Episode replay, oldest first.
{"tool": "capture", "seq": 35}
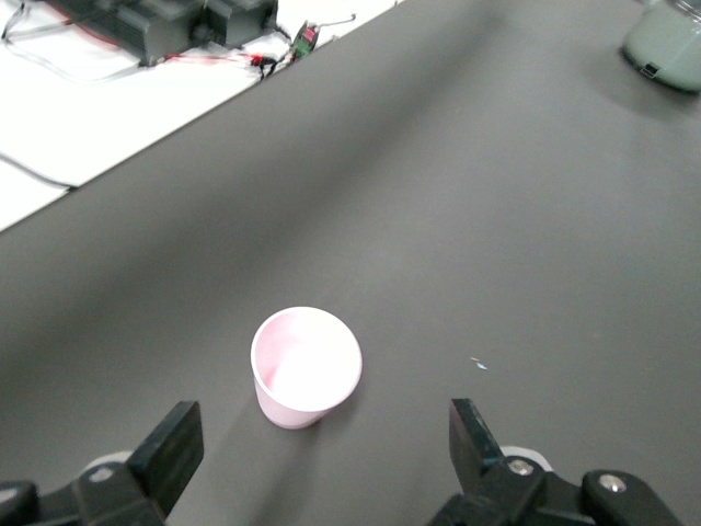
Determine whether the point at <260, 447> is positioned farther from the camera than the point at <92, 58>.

Nope.

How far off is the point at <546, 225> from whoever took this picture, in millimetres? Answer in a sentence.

Relative to the camera, the point at <546, 225> sits at a depth of 570 mm.

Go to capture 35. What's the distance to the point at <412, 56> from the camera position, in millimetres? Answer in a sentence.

The distance between the lens and the point at <412, 56> is 756 mm.

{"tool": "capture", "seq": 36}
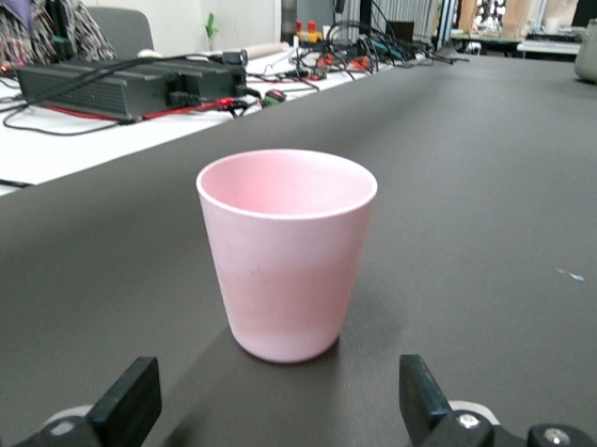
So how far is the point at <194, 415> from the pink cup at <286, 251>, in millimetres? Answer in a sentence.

From the point at <194, 415> to the pink cup at <286, 251> it is 78 mm.

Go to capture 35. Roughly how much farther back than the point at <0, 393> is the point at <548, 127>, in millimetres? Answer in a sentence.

The depth of the point at <548, 127> minus the depth of the point at <0, 393> comes out to 425 mm.

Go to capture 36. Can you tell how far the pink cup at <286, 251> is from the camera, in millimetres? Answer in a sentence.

The camera sees the pink cup at <286, 251> at a depth of 150 mm.

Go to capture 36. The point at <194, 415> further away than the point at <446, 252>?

Nope.

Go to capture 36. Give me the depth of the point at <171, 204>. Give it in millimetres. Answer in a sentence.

The range from the camera to the point at <171, 204> is 342 mm.

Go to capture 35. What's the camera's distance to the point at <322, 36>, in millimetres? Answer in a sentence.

The distance between the lens and the point at <322, 36> is 724 mm.

